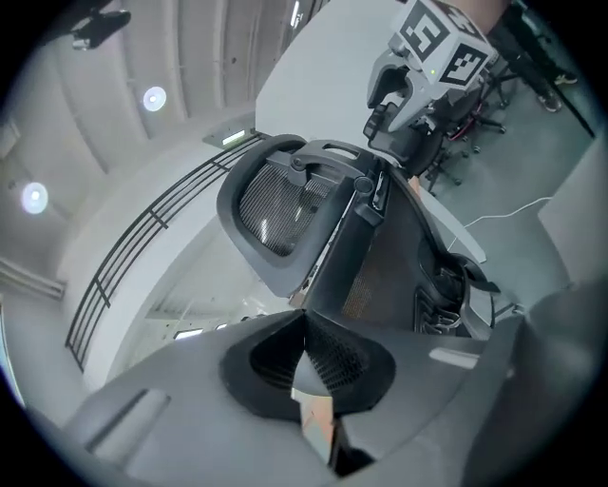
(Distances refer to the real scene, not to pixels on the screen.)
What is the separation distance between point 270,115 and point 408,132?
282.5 centimetres

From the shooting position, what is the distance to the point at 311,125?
2.403 m

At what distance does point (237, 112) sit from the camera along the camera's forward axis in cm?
347.9

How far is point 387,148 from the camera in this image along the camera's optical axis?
1433mm

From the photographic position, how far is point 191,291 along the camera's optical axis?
2244mm

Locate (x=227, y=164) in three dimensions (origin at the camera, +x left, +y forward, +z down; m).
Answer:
(1.479, 2.428, -1.490)

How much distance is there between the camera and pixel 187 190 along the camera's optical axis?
6.443 feet

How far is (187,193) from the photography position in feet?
6.375

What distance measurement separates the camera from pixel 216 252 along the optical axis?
2517mm

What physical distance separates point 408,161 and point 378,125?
1.864ft

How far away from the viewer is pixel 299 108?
87.09 inches

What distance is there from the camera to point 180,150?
7.742 feet

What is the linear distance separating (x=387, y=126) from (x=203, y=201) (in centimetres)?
257.1

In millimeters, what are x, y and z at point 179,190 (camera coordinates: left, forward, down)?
(2102, 1911, -838)

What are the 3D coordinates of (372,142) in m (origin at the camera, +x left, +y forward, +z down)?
(-0.870, 1.480, -1.222)

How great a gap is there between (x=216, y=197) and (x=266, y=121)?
2330 millimetres
